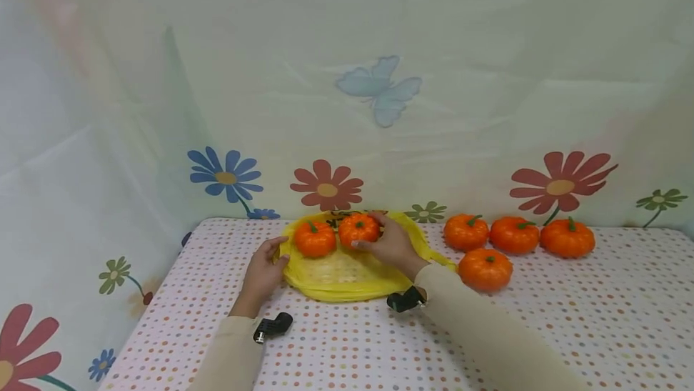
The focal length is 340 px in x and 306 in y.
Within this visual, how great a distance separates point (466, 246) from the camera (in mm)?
640

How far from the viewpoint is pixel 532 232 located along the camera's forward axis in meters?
0.63

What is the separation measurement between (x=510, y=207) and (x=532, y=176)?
8.9 cm

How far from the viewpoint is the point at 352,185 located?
675mm

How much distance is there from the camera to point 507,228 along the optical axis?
644 mm

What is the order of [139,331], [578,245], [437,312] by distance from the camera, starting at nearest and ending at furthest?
[437,312] → [139,331] → [578,245]

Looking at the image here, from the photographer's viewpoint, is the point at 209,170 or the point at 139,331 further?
the point at 209,170

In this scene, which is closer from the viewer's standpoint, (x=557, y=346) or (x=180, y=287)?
(x=557, y=346)

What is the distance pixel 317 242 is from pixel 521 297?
37.1cm

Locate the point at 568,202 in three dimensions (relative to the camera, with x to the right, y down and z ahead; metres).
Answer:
(0.415, 0.016, 0.660)

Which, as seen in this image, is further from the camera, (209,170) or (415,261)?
(209,170)

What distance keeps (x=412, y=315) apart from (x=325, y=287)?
0.16 meters

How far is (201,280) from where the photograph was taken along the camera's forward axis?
0.65 metres

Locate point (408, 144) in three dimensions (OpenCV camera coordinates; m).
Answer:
(0.105, -0.097, 0.600)

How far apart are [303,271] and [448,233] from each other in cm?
29.8

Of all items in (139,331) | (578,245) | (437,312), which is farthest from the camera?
(578,245)

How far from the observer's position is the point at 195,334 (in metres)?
0.55

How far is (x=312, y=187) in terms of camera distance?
69.9 cm

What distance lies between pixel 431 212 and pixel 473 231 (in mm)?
104

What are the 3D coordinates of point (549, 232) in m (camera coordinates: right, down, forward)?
(0.377, 0.076, 0.647)

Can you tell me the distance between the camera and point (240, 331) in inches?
19.03

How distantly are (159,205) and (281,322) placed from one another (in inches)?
14.30

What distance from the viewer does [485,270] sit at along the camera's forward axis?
571 millimetres
